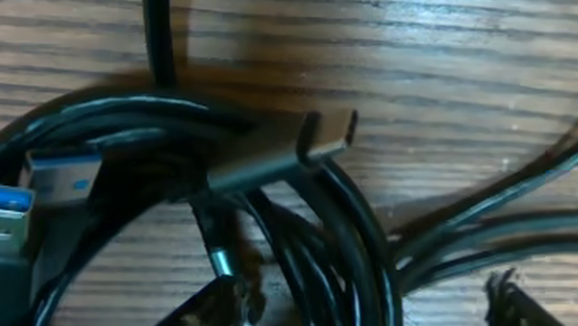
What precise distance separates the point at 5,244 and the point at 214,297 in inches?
1.52

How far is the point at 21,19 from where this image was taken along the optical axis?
0.392ft

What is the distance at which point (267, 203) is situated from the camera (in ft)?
0.394

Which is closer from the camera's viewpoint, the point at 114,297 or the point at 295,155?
the point at 295,155

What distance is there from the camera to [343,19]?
115 mm

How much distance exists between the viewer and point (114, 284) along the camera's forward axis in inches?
5.36

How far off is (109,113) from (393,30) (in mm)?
64

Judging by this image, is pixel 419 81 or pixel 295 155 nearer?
pixel 295 155

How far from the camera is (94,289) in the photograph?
0.137m

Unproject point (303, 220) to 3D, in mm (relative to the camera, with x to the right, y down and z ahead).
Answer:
(4, 14, 122)

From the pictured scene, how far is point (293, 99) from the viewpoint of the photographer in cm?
12.0

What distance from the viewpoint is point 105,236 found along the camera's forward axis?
4.88 inches

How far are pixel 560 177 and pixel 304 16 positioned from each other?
7.6 centimetres

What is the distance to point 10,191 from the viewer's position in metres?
0.095

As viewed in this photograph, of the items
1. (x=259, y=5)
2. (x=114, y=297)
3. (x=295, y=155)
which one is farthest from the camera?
(x=114, y=297)

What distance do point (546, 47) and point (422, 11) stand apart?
32 mm

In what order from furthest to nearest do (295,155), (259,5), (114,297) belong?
(114,297), (259,5), (295,155)

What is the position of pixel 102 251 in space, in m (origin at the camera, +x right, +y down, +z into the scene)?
(-0.045, 0.021, 0.134)

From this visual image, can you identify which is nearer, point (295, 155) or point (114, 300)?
point (295, 155)

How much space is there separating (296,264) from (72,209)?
0.048 m

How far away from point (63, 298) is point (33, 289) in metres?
0.034

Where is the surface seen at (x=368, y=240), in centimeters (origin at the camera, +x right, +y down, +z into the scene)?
(1.9, 1.8, 11.7)

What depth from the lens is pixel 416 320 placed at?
0.135 metres
